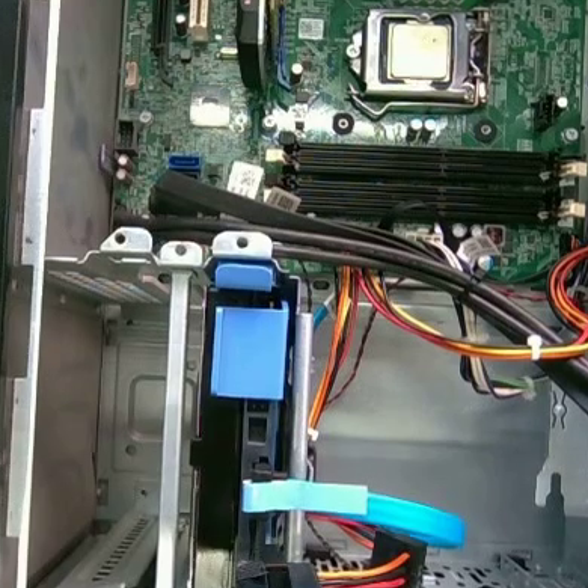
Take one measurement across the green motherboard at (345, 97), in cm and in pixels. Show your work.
Physical size ~ 24.5 cm
Edges: (119, 97), (582, 97)
Size in pixels = 582 - 119 = 463 px
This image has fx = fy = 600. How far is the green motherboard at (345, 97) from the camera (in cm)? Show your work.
Depth = focal length * physical size / size in pixels = 600 * 24.5 / 463 = 31.7 cm
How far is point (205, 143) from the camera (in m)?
0.316
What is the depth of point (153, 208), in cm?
28.2
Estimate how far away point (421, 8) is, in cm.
31.0
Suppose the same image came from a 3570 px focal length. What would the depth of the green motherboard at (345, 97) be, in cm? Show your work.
Depth = focal length * physical size / size in pixels = 3570 * 24.5 / 463 = 188.9 cm
